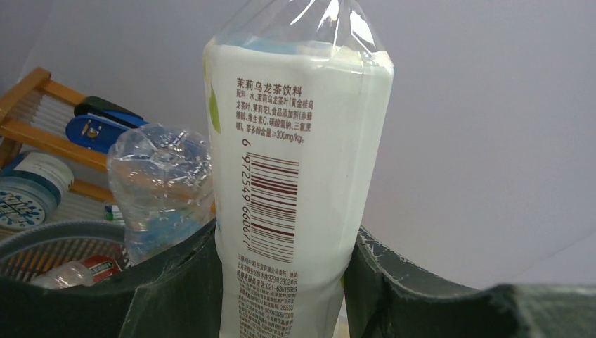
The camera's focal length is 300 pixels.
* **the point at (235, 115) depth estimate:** 7.8 cm
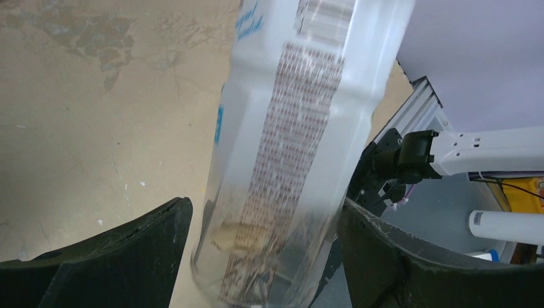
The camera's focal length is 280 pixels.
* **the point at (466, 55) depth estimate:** 61.9 cm
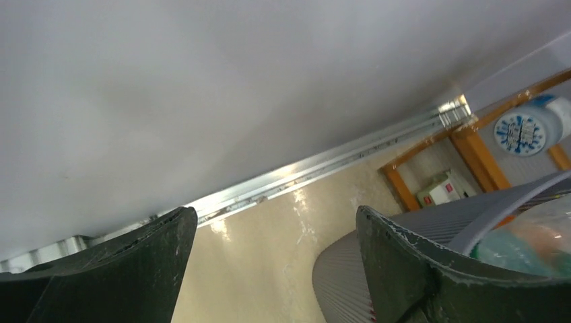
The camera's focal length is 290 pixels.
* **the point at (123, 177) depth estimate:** 24.8 cm
